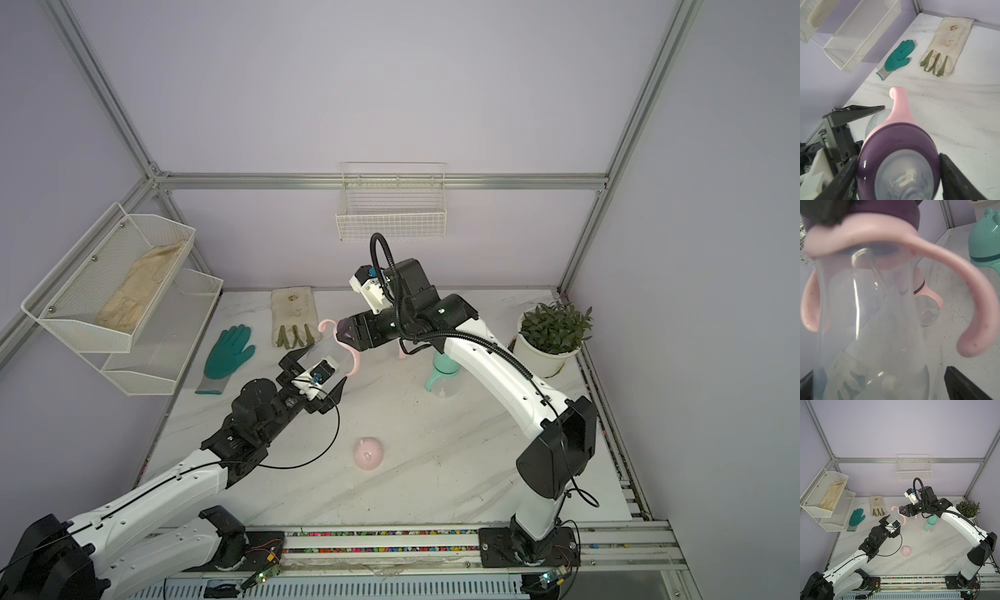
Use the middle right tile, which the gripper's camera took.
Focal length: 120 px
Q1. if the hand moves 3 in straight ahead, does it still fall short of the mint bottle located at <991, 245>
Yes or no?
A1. Yes.

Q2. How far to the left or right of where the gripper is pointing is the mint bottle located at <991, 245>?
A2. 17.4 cm right.

